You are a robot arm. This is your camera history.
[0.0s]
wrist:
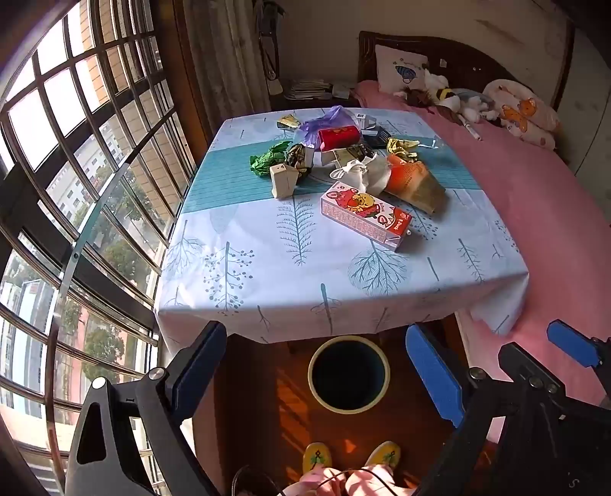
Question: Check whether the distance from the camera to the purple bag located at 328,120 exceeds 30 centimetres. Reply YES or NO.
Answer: YES

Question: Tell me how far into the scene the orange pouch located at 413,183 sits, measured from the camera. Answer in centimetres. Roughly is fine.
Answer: 39

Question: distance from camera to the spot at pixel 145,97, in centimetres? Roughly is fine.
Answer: 50

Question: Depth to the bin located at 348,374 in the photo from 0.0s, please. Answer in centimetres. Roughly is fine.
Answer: 75

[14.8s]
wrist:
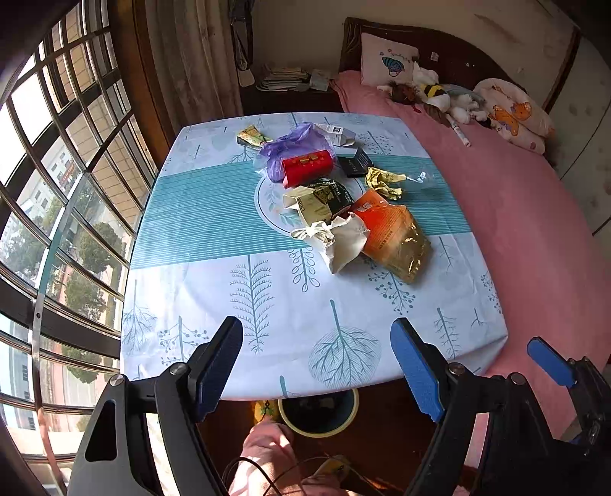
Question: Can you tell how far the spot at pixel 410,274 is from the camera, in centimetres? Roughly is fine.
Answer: 34

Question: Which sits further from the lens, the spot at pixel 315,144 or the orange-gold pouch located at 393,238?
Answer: spot at pixel 315,144

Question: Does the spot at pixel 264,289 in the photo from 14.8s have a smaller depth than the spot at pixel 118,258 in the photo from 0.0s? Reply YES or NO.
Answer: YES

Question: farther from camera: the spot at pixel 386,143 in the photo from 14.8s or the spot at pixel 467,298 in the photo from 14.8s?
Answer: spot at pixel 386,143 in the photo from 14.8s

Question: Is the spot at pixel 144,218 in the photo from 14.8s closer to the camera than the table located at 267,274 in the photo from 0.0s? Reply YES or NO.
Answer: NO

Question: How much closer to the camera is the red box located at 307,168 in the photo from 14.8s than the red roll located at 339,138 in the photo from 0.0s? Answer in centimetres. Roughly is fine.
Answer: 6

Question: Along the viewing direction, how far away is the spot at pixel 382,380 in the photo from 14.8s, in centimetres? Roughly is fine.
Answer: 29

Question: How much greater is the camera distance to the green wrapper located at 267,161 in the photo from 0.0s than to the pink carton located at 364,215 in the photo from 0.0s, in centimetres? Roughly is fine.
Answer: 8

